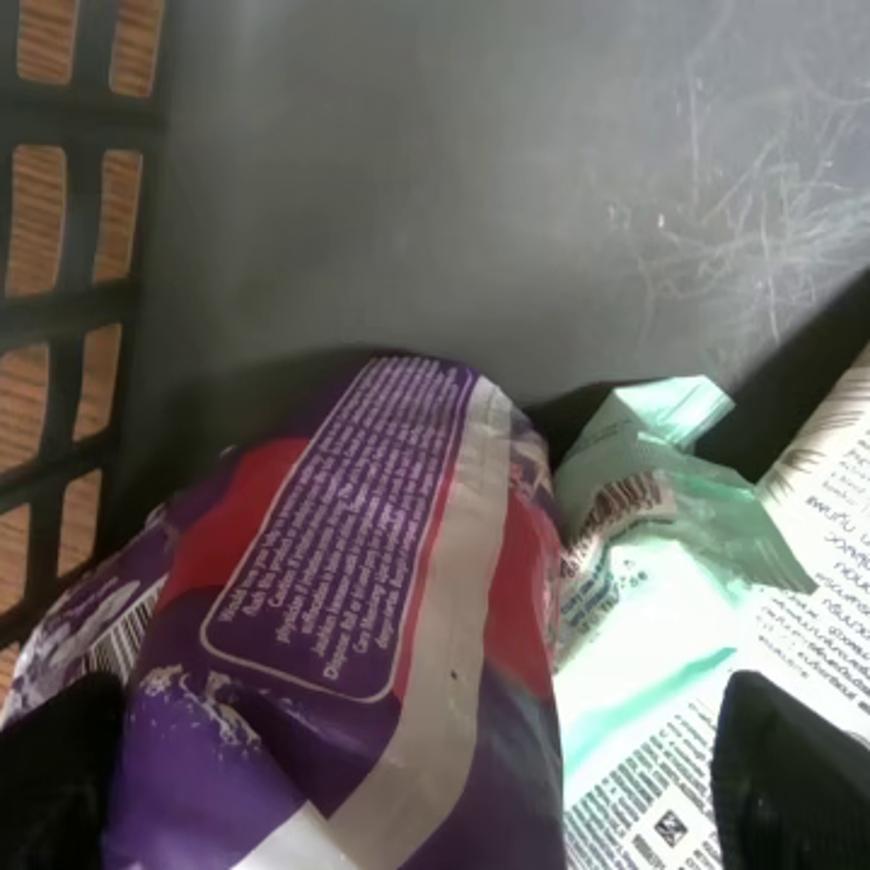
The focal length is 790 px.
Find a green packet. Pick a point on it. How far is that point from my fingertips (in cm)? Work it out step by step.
Where the fingertips would meet: pixel (400, 715), depth ≈ 9.5 cm
Green packet: pixel (673, 540), depth ≈ 11.3 cm
Forward = object depth - fingertip depth = 11.3 - 9.5 = 1.8 cm
Right of the fingertips ≈ 3.9 cm
Down from the fingertips ≈ -1.9 cm
Straight-line distance = √(forward² + right² + down²) = √(1.8² + 3.9² + (-1.9)²) = 4.7 cm
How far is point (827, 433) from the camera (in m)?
0.14
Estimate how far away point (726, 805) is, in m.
0.09
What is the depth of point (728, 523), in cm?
12.2
